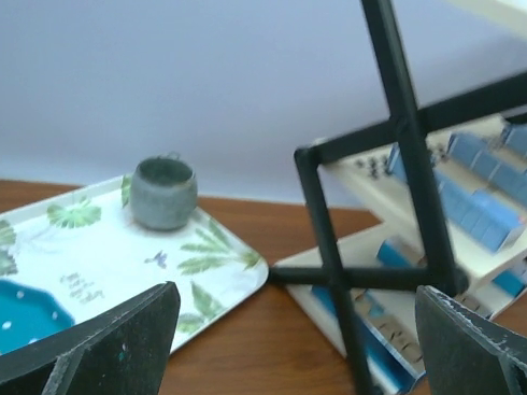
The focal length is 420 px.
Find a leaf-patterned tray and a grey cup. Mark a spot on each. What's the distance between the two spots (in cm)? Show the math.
Leaf-patterned tray: at (76, 245), depth: about 55.9 cm
Grey cup: at (165, 183), depth: about 59.2 cm
Difference in the image plane: about 13.9 cm
Depth difference = 59.2 - 55.9 = 3.3 cm
Straight-line distance = sqrt(difference in the image plane^2 + depth difference^2) = sqrt(13.9^2 + 3.3^2) = 14.3 cm
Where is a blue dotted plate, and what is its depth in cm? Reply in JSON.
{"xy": [12, 315], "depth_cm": 44.7}
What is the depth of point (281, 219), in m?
0.742
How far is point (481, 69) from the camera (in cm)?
75.2
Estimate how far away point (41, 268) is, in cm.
51.6
